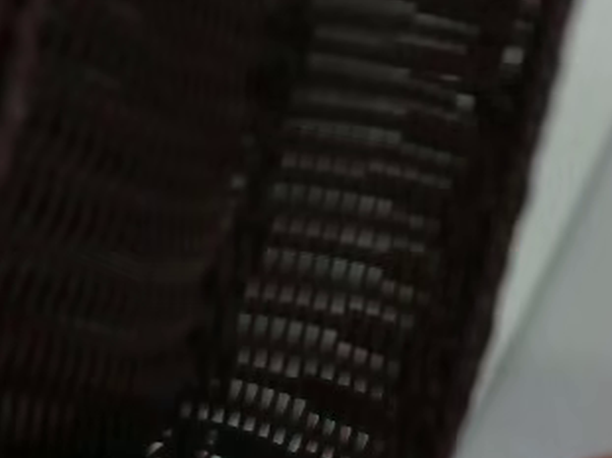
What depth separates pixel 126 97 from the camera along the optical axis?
1.121 ft

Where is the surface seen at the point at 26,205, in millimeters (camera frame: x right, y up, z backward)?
(-74, 6, -324)

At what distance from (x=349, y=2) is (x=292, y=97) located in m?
0.036

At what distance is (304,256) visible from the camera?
37.8cm

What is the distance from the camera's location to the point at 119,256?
13.82 inches

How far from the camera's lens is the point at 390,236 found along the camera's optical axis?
366 mm

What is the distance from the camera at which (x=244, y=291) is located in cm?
38.4

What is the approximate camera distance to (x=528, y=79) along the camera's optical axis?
357 millimetres

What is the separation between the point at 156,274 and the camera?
1.191 feet

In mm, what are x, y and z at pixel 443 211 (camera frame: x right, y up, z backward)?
(42, 5, -360)

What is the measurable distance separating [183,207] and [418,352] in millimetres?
84

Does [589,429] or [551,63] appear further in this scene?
[589,429]

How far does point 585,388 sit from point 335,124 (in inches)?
9.87

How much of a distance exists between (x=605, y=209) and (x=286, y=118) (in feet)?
0.942

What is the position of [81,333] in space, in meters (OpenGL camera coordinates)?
(-0.063, -0.030, -0.347)

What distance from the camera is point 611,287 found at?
0.586 m

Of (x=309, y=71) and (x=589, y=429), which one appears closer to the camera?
(x=309, y=71)

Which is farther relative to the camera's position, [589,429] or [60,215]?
[589,429]

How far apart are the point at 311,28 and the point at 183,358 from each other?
4.50 inches

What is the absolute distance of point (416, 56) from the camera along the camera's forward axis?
1.230 feet

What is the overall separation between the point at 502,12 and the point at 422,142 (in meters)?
0.047
